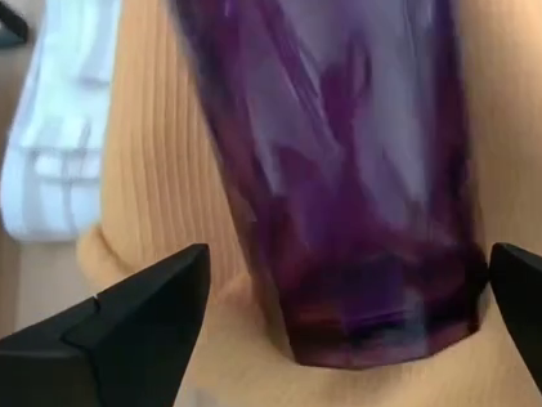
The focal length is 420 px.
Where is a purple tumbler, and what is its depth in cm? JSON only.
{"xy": [318, 31], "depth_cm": 8.8}
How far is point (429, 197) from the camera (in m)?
0.096
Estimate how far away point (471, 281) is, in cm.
10.4
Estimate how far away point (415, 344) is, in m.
0.101
